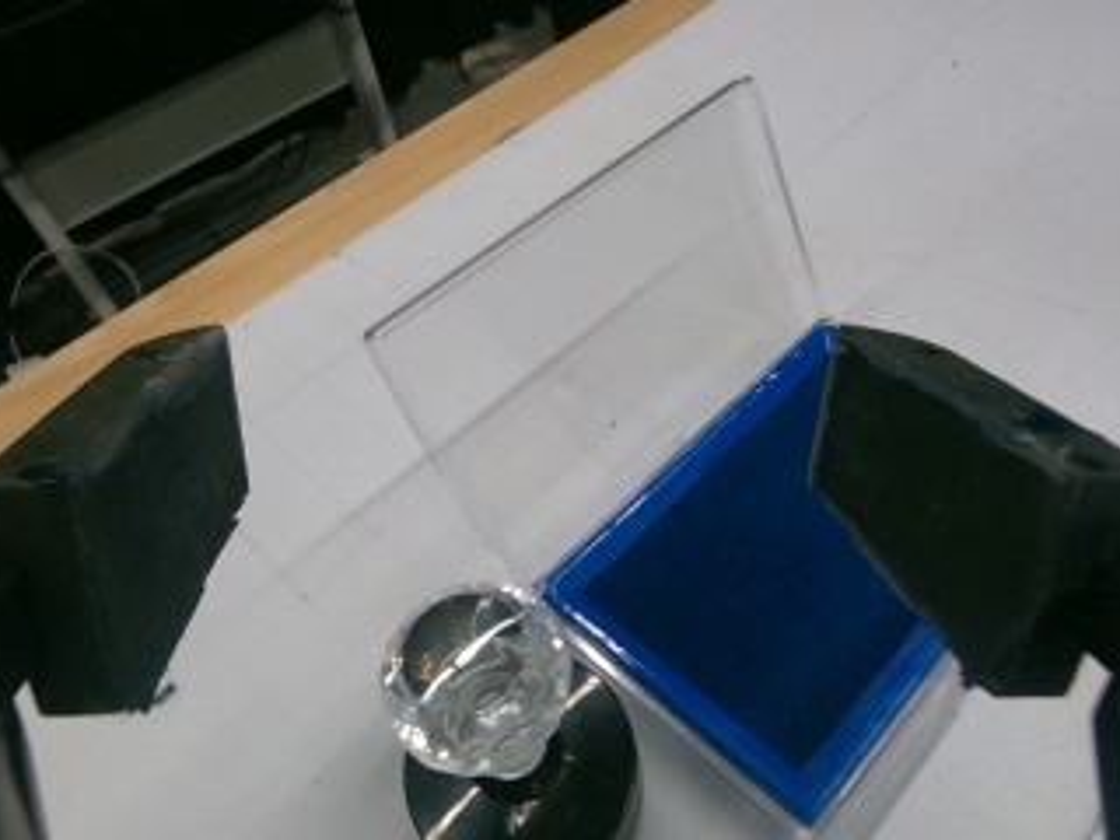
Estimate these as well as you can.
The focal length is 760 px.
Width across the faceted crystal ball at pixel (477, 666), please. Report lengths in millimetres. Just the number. 32
